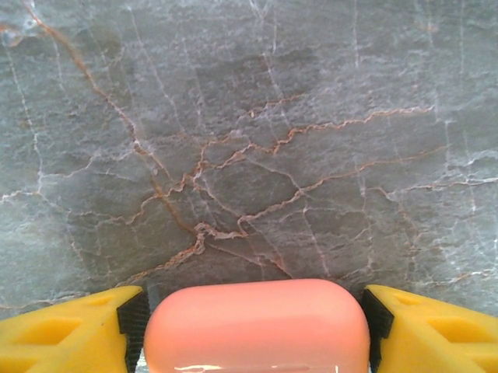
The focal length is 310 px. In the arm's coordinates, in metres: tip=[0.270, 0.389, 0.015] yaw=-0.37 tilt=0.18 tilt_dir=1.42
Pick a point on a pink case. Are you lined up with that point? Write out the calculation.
Pink case: at (257, 336)
Spot straight below the gripper: (253, 298)
Gap right in the image ≈ 0.001 m
Gap up in the image ≈ 0.005 m (as if seen from straight overhead; perspective puts the point's pixel below the landing spot)
Image right, in the arm's axes = (cos(yaw), sin(yaw)) = (cos(-0.37), sin(-0.37)) = (0.932, -0.362)
Image up, in the arm's axes = (-sin(yaw), cos(yaw)) = (0.362, 0.932)
Move = gap right × image right + gap up × image up = 0.001 × (0.932, -0.362) + 0.005 × (0.362, 0.932) = (0.003, 0.004) m
Target = tip + move = (0.270, 0.389) + (0.003, 0.004) = (0.273, 0.393) m
Distance to move = √(0.003² + 0.004²) = 0.005 m
Lined up (within 0.02 m)? 0.005 < 0.02, so yes
